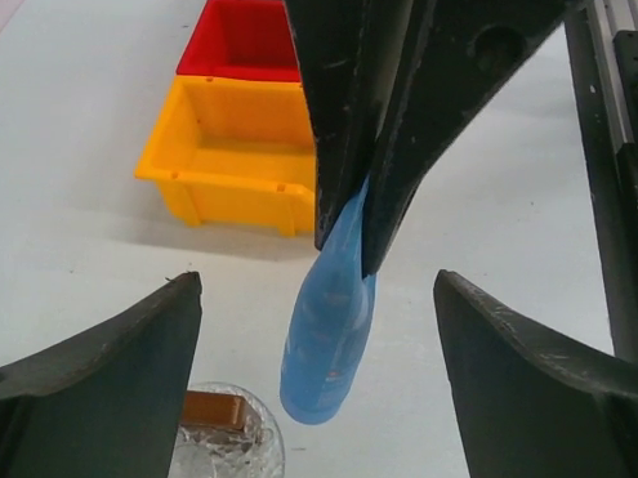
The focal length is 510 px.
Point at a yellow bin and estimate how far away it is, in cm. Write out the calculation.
Location: (228, 157)
Opposite edges: (223, 220), (233, 80)
Size in pixels = sqrt((233 - 223)^2 + (220 - 80)^2) = 140 px
Actual size: about 12.8 cm
Distance = focal length * actual size / size in pixels = 510 * 12.8 / 140 = 46.6 cm
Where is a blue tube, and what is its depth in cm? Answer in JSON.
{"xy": [331, 322], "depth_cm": 14.4}
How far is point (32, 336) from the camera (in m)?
0.418
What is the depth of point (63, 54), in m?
0.609
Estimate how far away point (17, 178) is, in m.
0.509
